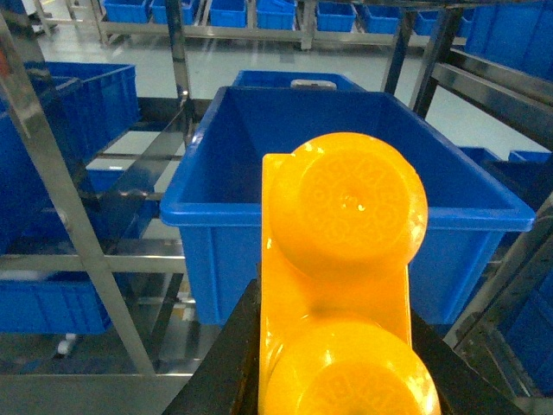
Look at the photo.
### Between the yellow block at pixel column 341, row 277 and the metal rack at pixel column 64, row 198, which is further from where the shot was taken? Format: JSON
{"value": "metal rack"}

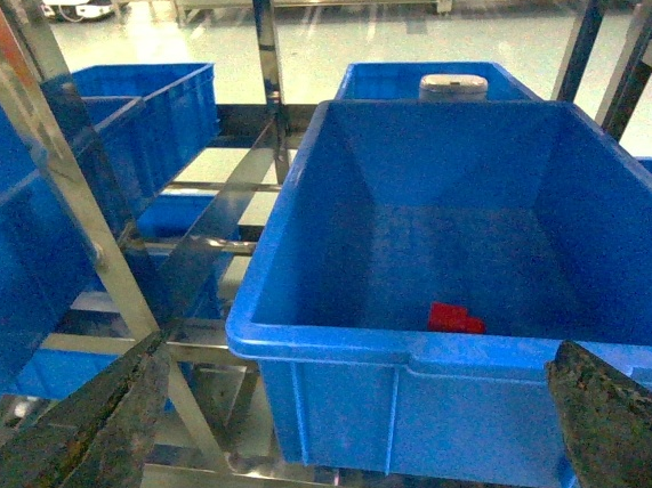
### Between the red block at pixel column 455, row 317 and the spot at pixel column 227, row 472, which is further from where the shot was taken? Format: JSON
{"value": "spot at pixel column 227, row 472"}

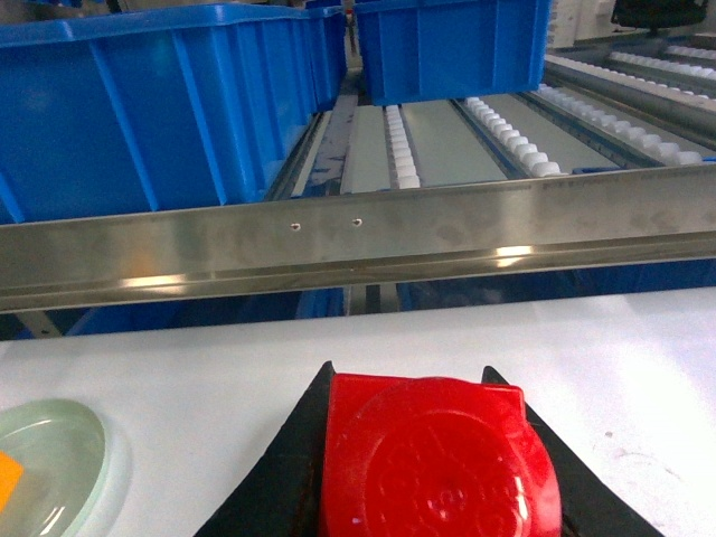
### Between the red block at pixel column 430, row 459 and the spot at pixel column 41, row 385, which is further from where the shot was taken? Format: JSON
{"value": "spot at pixel column 41, row 385"}

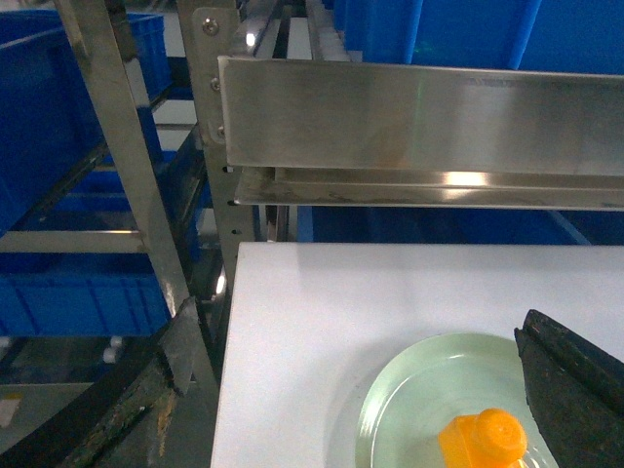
### Between the yellow block at pixel column 485, row 441 and the spot at pixel column 162, row 285, which is further from where the shot was taken? Format: JSON
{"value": "spot at pixel column 162, row 285"}

